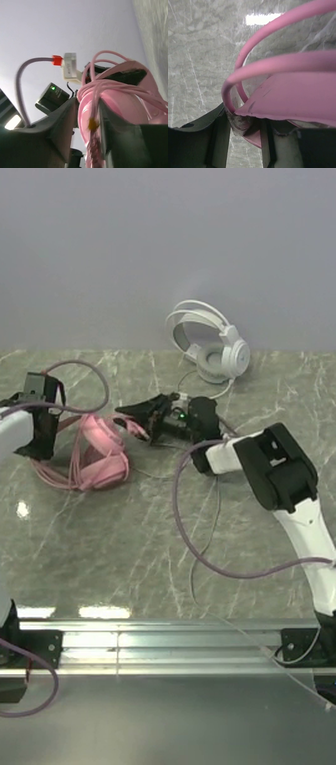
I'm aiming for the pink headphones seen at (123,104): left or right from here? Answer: Right.
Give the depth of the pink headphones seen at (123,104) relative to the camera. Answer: 0.153 meters.
